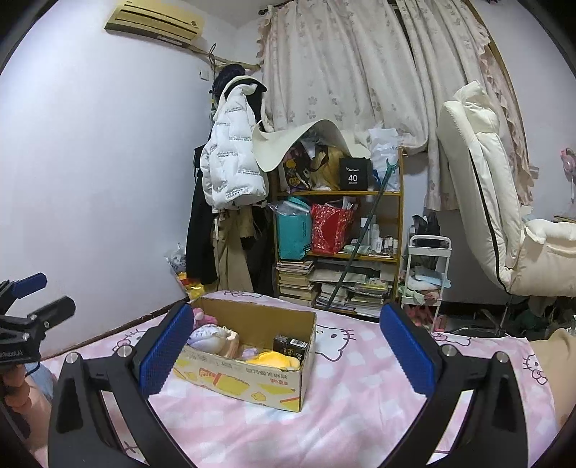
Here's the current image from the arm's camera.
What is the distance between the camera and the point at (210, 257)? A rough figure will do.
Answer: 48 in.
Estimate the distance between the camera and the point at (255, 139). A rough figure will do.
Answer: 42 in.
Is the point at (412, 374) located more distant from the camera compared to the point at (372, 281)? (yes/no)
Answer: No.
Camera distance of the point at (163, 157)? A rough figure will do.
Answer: 46 in.
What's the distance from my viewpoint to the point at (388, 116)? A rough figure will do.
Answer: 41 in.
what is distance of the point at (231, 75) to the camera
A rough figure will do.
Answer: 46 in.
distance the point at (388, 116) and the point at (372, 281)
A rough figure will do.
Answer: 37 in.
